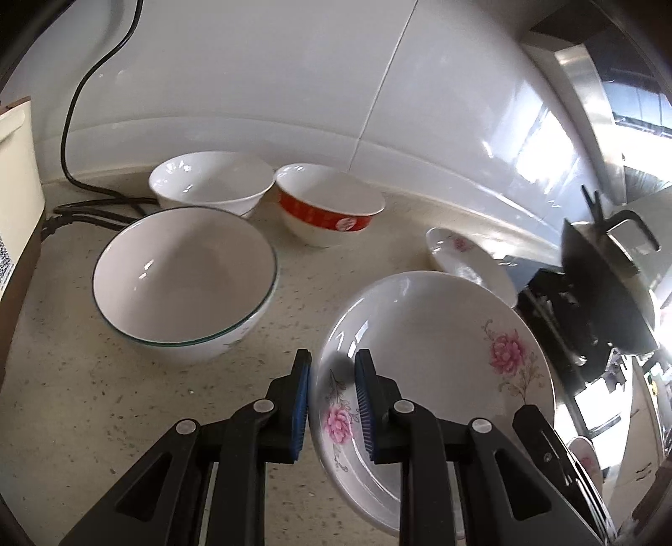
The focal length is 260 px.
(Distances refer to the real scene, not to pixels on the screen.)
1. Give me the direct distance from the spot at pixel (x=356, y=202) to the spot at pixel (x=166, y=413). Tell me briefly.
Around 9.9 inches.
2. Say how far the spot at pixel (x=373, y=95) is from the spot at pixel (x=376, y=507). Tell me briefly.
Looks like 13.6 inches.
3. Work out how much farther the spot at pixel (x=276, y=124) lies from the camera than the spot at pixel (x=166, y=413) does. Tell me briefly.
Roughly 4.9 inches farther from the camera.
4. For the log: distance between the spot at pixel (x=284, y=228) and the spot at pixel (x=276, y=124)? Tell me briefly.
Approximately 4.6 inches.
